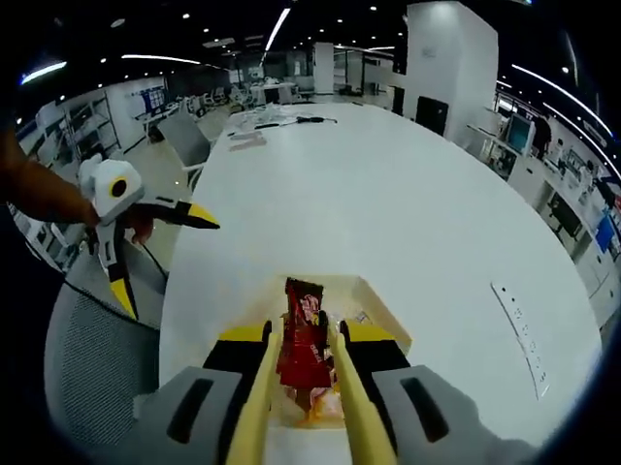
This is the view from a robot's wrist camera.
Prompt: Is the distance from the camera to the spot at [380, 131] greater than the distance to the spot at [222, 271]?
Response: Yep.

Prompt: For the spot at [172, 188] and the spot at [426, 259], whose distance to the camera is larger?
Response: The spot at [172, 188].

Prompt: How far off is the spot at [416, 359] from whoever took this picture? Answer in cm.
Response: 20.4 cm.

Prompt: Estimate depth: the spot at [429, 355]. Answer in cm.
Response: 20.4 cm.

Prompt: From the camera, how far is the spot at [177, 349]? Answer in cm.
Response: 21.8 cm.

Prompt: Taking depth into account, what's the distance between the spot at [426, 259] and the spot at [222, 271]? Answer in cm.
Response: 35.5 cm.

